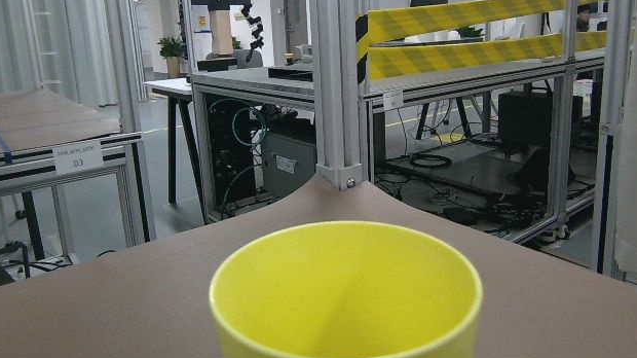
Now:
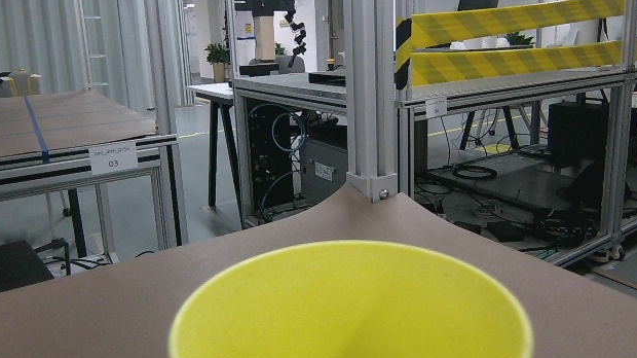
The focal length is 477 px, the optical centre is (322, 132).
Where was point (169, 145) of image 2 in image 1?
[134, 143]
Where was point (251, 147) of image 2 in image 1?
[211, 142]
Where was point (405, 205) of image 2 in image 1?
[370, 192]
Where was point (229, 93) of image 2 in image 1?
[187, 88]
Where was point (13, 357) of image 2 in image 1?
[26, 341]
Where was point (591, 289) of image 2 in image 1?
[534, 258]
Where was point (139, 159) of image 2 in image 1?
[104, 158]
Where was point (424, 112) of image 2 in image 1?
[382, 105]
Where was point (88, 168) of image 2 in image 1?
[53, 168]
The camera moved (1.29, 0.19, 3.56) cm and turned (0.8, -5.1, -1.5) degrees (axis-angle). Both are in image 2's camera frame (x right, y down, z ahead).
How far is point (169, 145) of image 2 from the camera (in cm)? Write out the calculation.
In image 1: (134, 143)
Lens distortion: small
Corrected for the turn = (134, 143) rotated by (-0.8, 5.1, 1.5) degrees = (181, 145)
Disparity in x = 181 - 169 = 12 px
Pixels from centre = 181 - 322 = -141 px
Depth = (focal length * move right - pixels from centre * move ahead) / disparity = (477 * 1.29 - (-141) * 3.56) / 12 = (615.33 - (-501.96)) / 12 = 1117.29 / 12 = 93.1 cm
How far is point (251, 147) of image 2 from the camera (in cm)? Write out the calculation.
In image 1: (211, 142)
Lens distortion: small
Corrected for the turn = (211, 142) rotated by (-0.8, 5.1, 1.5) degrees = (255, 146)
Disparity in x = 255 - 251 = 4 px, too small to triangulate
Depth: about 243.5 cm
